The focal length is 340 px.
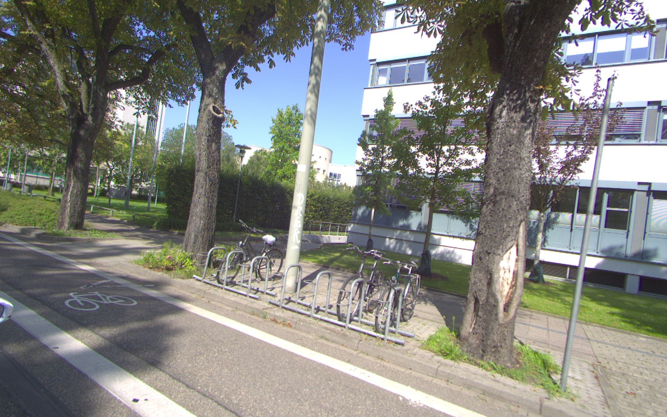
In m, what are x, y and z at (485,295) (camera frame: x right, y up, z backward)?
(1.87, -0.92, -4.26)

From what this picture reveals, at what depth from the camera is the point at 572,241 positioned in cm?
1407

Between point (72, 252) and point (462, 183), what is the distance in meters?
10.0

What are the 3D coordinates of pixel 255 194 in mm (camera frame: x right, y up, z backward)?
(-4594, 1277, -19829)

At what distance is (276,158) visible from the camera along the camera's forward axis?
31610 millimetres

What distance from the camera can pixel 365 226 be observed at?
18.9 metres

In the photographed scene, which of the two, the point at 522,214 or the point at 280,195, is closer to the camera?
the point at 522,214

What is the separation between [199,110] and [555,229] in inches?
564

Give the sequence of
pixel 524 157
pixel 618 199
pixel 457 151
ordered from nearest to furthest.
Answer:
pixel 524 157
pixel 457 151
pixel 618 199

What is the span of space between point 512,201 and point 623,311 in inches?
290

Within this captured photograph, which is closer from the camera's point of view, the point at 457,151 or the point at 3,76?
the point at 457,151

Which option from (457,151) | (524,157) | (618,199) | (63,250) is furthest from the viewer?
(618,199)

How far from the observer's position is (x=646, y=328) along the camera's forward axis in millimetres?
7268

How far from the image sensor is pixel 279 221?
71.9 feet

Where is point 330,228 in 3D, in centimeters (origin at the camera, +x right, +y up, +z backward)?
(-39, -82, -2732)

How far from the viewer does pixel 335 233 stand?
2729 centimetres

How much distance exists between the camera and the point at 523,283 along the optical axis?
4.22 meters

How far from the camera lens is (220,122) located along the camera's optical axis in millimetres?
7422

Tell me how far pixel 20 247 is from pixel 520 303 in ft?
32.4

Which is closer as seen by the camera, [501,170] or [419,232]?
[501,170]

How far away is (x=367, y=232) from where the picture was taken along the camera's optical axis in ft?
61.8

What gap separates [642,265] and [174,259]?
16008mm

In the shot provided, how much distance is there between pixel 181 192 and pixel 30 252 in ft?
29.8
